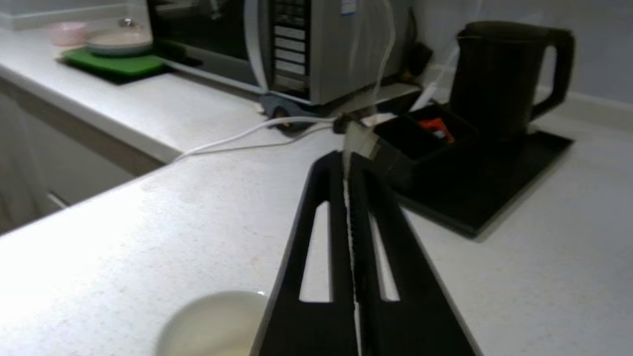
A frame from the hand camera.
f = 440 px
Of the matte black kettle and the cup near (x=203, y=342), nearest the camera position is the cup.
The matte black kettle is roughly 16.6 centimeters across.
